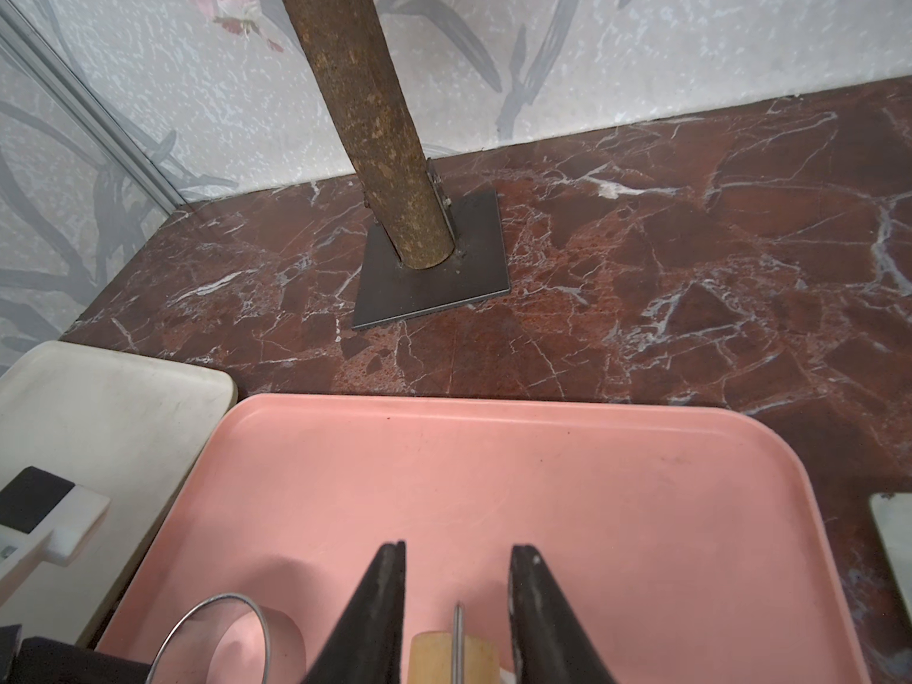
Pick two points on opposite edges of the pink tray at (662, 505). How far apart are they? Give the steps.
Actual size ~ 38.1 cm
Edge pixels: (164, 525), (829, 553)
Apparent size = sqrt((829 - 164)**2 + (553 - 525)**2) = 666 px
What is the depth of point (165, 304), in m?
0.48
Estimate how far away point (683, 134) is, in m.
0.38
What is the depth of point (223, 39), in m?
0.48
